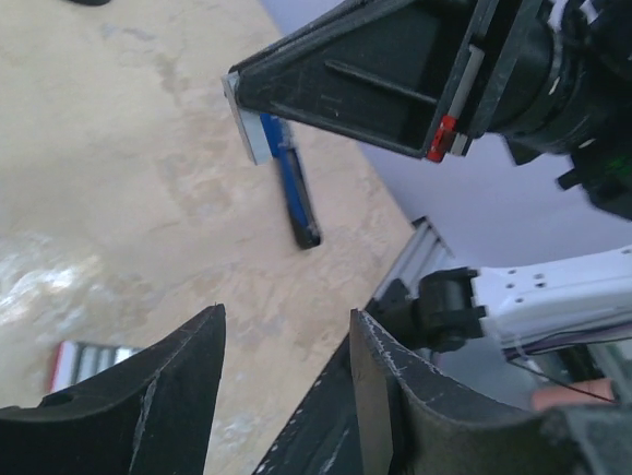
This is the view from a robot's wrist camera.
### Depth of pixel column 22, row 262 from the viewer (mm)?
323 mm

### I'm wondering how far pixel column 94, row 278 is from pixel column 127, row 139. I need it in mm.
156 mm

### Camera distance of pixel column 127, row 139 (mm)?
433 mm

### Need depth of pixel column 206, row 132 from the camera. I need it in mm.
514 mm

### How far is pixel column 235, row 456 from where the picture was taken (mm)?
379 mm

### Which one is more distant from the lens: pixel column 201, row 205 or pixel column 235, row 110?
pixel column 201, row 205

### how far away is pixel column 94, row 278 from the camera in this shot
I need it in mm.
356 mm

